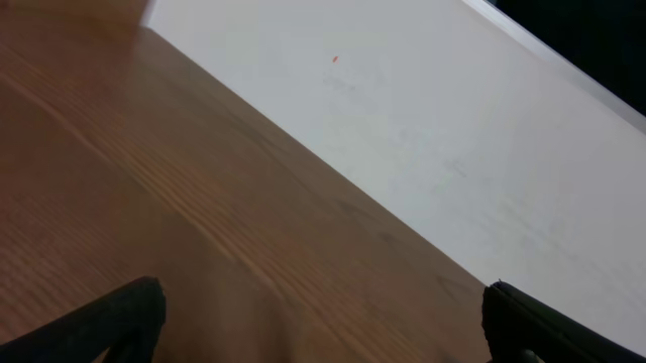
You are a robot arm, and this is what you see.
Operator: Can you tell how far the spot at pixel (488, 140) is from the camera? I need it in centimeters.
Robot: Looks like 54.1 centimeters.
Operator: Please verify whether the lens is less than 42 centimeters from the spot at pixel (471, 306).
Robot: no
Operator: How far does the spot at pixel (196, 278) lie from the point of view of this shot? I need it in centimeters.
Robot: Maybe 28.4 centimeters.
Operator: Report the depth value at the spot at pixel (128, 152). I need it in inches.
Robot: It's 13.9 inches away.
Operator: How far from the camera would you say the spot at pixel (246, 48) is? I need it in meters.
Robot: I'd say 0.611 meters.
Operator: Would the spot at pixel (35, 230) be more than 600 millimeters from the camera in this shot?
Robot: no
